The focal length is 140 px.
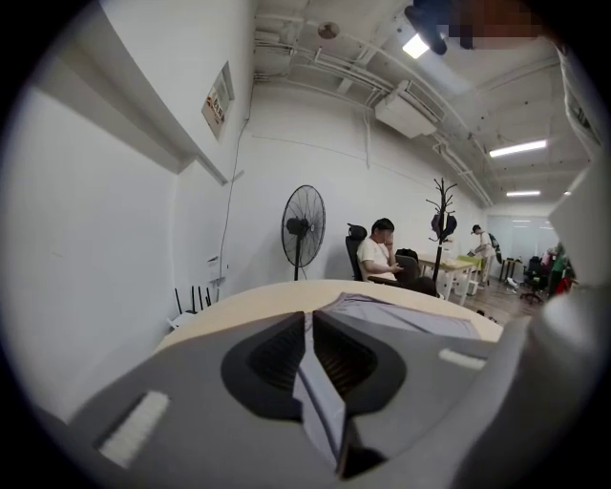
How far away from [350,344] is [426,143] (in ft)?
13.401

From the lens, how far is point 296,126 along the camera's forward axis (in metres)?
1.548

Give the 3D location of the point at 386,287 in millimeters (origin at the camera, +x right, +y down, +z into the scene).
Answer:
(406, 236, 678)

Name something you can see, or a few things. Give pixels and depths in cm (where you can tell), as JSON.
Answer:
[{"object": "coat rack", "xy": [442, 223]}, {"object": "seated person", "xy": [381, 251], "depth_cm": 135.2}, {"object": "standing fan", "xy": [303, 227], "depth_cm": 130.0}, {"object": "pants", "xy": [401, 314], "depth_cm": 40.1}]

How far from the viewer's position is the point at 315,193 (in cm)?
137.1

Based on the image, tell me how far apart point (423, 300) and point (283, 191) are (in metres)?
1.593

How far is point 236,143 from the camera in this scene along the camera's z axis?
1309mm

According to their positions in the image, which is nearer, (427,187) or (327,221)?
(327,221)

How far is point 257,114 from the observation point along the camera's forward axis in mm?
1391

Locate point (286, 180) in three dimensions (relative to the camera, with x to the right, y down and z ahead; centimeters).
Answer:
(-25.4, -71.7, 159.4)

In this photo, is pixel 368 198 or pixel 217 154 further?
pixel 368 198

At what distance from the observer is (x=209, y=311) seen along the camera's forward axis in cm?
35.4

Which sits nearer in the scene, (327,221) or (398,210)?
(327,221)

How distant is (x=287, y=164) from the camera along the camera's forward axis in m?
1.578

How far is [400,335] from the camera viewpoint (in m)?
0.060

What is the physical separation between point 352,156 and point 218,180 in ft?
5.682

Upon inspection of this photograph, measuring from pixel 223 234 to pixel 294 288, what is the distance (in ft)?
3.824

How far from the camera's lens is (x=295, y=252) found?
137.3 centimetres
